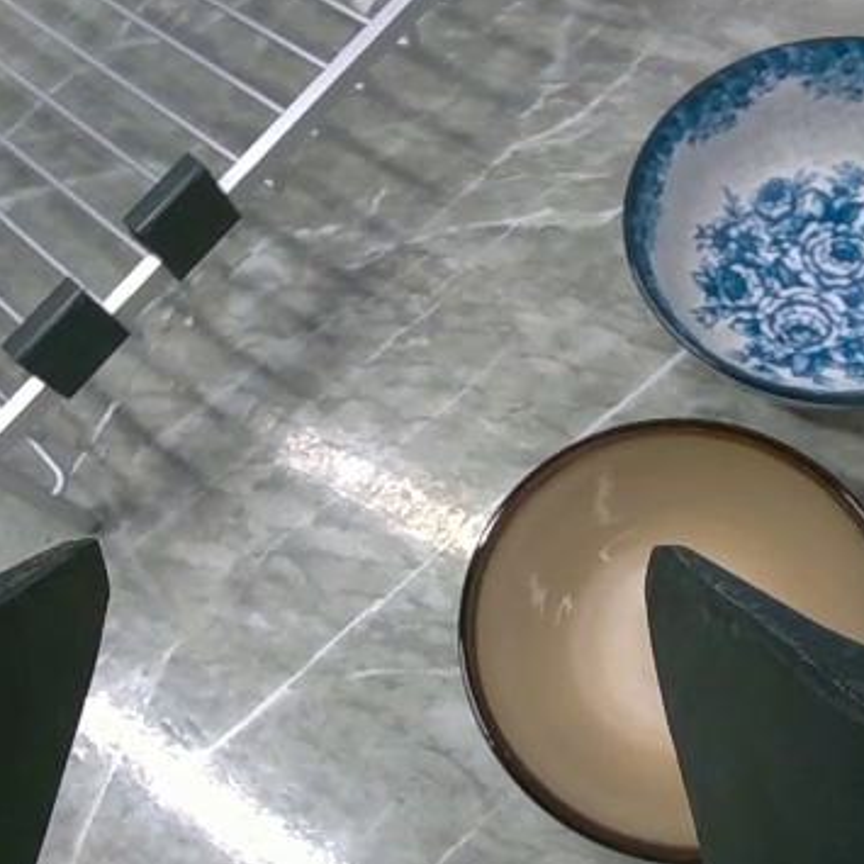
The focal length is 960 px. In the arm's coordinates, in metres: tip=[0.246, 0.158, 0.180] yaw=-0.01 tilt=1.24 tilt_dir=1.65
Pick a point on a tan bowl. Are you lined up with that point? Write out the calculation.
Tan bowl: pixel (556, 634)
Where the gripper would land, going straight down: (498, 665)
Gap right in the image ~ 0.012 m
Gap up in the image ~ 0.013 m
Image right, in the arm's axes = (cos(yaw), sin(yaw)) = (cos(-0.01), sin(-0.01)) = (1.000, -0.010)
Image up, in the arm's axes = (-sin(yaw), cos(yaw)) = (0.010, 1.000)
Move = gap right * image right + gap up * image up = 0.012 * (1.000, -0.010) + 0.013 * (0.010, 1.000) = (0.012, 0.013) m
New position = tip + move = (0.246, 0.158) + (0.012, 0.013) = (0.258, 0.171) m
Distance to move = sqrt(0.012**2 + 0.013**2) = 0.018 m
Lined up (within 0.02 m)? 0.018 < 0.02, so yes
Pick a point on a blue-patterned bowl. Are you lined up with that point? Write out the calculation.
Blue-patterned bowl: pixel (853, 210)
Where the gripper would land, going straight down: (498, 665)
Gap right in the image ~ 0.115 m
Gap up in the image ~ 0.148 m
Image right, in the arm's axes = (cos(yaw), sin(yaw)) = (cos(-0.01), sin(-0.01)) = (1.000, -0.010)
Image up, in the arm's axes = (-sin(yaw), cos(yaw)) = (0.010, 1.000)
Move = gap right * image right + gap up * image up = 0.115 * (1.000, -0.010) + 0.148 * (0.010, 1.000) = (0.116, 0.147) m
New position = tip + move = (0.246, 0.158) + (0.116, 0.147) = (0.362, 0.305) m
Distance to move = sqrt(0.116**2 + 0.147**2) = 0.187 m
Lined up (within 0.02 m)? 0.187 >= 0.02, so no
